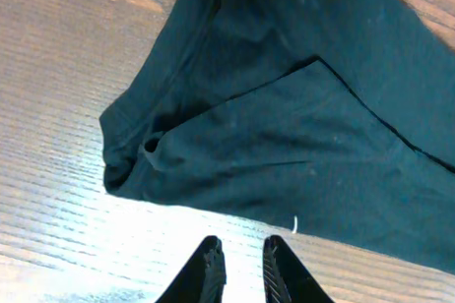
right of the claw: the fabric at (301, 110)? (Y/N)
Y
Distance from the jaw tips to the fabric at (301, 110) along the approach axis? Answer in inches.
About 5.1 in.
